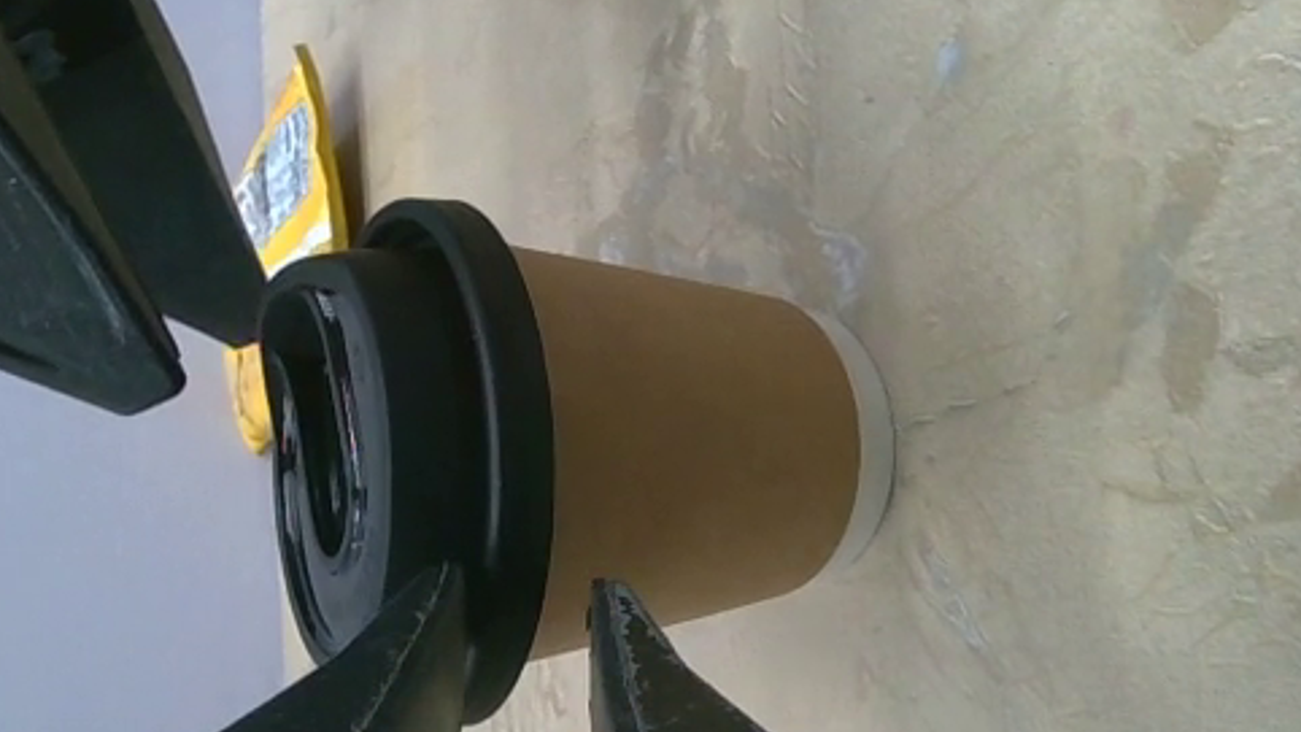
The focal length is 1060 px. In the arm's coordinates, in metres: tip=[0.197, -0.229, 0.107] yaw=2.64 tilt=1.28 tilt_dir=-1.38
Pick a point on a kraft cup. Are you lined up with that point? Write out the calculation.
Kraft cup: at (676, 457)
Spot straight below the gripper: (1007, 558)
Gap right in the image ≈ -0.016 m
Gap up in the image ≈ 0.019 m
Image right, in the arm's axes = (cos(yaw), sin(yaw)) = (cos(2.64), sin(2.64)) = (-0.877, 0.481)
Image up, in the arm's axes = (-sin(yaw), cos(yaw)) = (-0.481, -0.877)
Move = gap right × image right + gap up × image up = -0.016 × (-0.877, 0.481) + 0.019 × (-0.481, -0.877) = (0.005, -0.024) m
Target = tip + move = (0.197, -0.229) + (0.005, -0.024) = (0.202, -0.253) m
Distance to move = √(0.005² + (-0.024)²) = 0.025 m
Lined up (within 0.02 m)? 0.025 ≥ 0.02, so no
